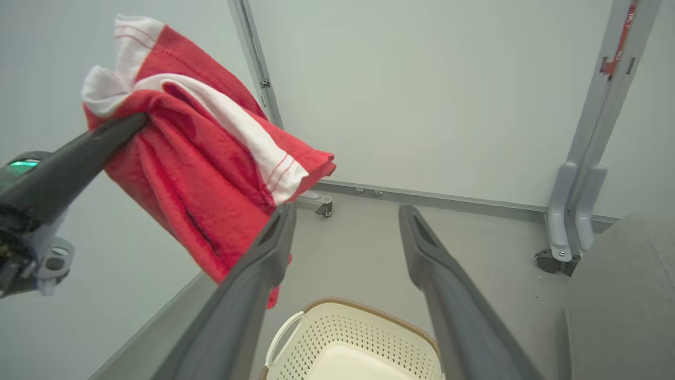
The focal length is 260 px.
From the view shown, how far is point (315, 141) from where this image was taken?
1.030 m

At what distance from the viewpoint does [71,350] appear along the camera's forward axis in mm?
531

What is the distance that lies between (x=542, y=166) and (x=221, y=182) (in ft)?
2.840

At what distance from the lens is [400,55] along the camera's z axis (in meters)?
0.729

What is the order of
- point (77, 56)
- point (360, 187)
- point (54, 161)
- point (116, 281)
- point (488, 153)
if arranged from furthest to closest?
point (360, 187) > point (488, 153) > point (116, 281) > point (77, 56) > point (54, 161)

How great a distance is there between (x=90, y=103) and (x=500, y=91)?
2.646 ft

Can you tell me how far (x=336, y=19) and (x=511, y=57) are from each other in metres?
0.484

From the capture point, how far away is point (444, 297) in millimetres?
69

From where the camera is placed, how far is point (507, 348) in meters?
0.055

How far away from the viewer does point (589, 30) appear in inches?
20.86

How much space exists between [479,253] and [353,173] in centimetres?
52.0

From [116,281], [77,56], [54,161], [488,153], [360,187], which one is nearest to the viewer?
[54,161]

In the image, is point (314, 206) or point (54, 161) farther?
point (314, 206)

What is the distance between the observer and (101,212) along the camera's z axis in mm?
551

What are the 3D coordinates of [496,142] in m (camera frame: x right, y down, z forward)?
(0.464, -0.135, 0.741)

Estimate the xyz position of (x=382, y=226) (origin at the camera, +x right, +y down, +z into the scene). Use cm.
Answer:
(16.6, 13.4, 93.4)

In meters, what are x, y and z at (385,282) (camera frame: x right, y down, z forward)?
(0.141, 0.266, 0.740)

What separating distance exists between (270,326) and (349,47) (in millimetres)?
832

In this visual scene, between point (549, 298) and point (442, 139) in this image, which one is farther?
point (442, 139)

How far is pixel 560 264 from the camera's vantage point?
2.117 feet

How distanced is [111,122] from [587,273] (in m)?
0.669

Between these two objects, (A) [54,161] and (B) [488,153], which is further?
(B) [488,153]

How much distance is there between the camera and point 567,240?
667 millimetres
